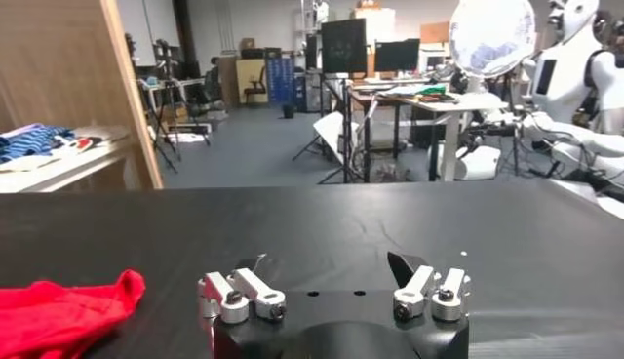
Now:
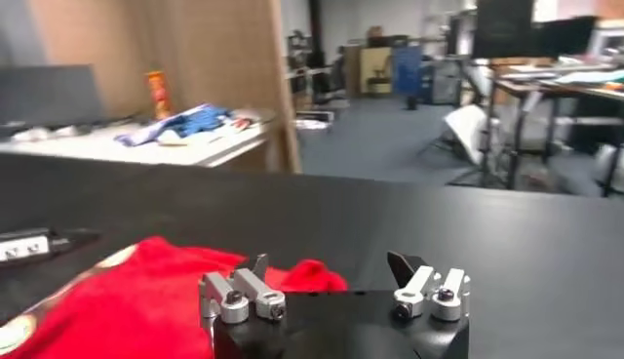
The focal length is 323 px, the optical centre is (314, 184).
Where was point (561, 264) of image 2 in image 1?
[326, 235]
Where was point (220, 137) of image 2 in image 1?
[56, 159]
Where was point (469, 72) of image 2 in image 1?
[330, 83]
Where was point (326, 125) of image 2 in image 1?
[204, 137]
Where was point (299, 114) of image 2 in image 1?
[173, 128]
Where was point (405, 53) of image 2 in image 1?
[278, 64]
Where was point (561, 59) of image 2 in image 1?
[399, 73]
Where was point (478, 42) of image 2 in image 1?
[324, 59]
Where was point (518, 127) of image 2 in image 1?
[366, 131]
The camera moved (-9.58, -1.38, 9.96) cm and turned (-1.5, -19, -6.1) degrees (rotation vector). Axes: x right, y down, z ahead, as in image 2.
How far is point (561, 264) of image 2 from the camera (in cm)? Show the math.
Same point in image 1: (326, 235)
Lens distortion: small
With the camera's turn undone = (326, 235) rotated by (1.5, 19, 6.1) degrees = (433, 237)
Disparity in x = 433 - 561 = -128 px
Pixels from centre = 433 - 314 = 119 px
Depth = (focal length * move right - pixels from centre * move ahead) / disparity = (323 * (-9.58) - 119 * 9.96) / (-128) = (-3094.34 - 1185.24) / (-128) = -4279.58 / (-128) = 33.4 cm
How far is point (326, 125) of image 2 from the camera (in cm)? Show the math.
Same point in image 1: (204, 137)
Lens distortion: small
With the camera's turn undone = (204, 137) rotated by (1.5, 19, 6.1) degrees = (320, 126)
Disparity in x = 320 - 326 = -6 px, too small to triangulate
Depth ≈ 455.8 cm
